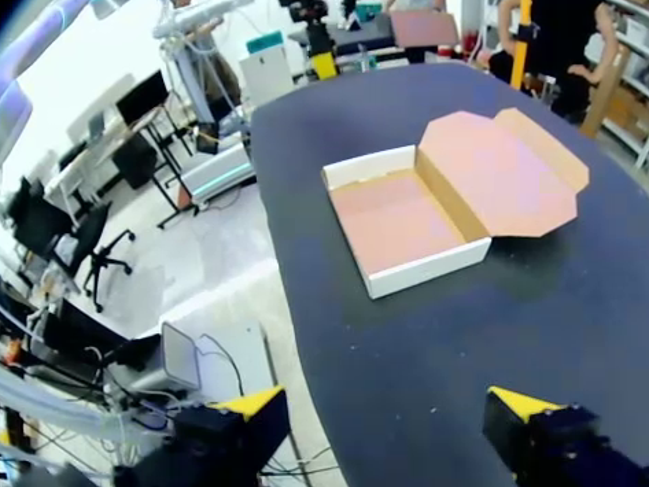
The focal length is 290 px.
How far are point (x=233, y=286) and the box at (x=405, y=221) from each other?
A) 116cm
B) 174cm
C) 51cm
D) 77cm
A) 116cm
Is it more than 20cm from the camera to the box at (x=405, y=221)?
A) Yes
B) No
A) Yes
Do you think point (x=338, y=349) or point (x=233, y=286) is closer to the camera?
A) point (x=233, y=286)
B) point (x=338, y=349)
B) point (x=338, y=349)
Point (x=432, y=329) — depth?
A) 27cm
B) 51cm
A) 27cm
I want the depth gap: how far behind point (x=443, y=361) is point (x=262, y=292)?
A) 52cm
B) 206cm
C) 104cm
C) 104cm
